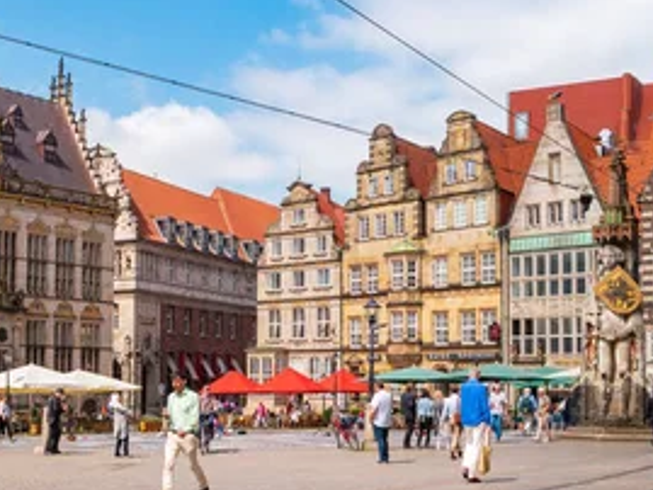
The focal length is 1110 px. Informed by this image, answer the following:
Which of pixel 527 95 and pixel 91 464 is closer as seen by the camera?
pixel 91 464

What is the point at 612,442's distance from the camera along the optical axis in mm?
31753

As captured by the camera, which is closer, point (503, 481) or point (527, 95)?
point (503, 481)

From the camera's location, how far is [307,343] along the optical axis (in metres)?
63.5

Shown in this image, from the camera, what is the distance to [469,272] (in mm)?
57179

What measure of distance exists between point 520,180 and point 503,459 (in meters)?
34.9

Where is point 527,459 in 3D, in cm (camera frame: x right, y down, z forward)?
(447, 478, 2471)

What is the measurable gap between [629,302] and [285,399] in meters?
37.5

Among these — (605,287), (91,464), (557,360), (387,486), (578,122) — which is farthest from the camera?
(578,122)

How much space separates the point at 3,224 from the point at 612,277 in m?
33.7

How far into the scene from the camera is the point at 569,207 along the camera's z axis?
54397mm

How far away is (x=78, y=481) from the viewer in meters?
18.6

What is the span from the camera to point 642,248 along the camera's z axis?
184ft

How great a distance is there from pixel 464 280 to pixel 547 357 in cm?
602

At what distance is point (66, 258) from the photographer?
59.1 meters

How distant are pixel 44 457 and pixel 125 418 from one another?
236cm

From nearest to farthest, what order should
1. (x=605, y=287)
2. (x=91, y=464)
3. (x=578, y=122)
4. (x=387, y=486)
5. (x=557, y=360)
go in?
(x=387, y=486)
(x=91, y=464)
(x=605, y=287)
(x=557, y=360)
(x=578, y=122)

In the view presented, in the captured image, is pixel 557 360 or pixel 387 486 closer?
pixel 387 486

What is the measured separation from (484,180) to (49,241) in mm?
22801

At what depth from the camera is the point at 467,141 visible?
2264 inches

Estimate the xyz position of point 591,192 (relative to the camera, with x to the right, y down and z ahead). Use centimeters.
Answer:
(1246, -241, 5379)

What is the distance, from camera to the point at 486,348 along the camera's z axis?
56.0 m

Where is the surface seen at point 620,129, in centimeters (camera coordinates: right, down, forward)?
(1601, -623, 6265)
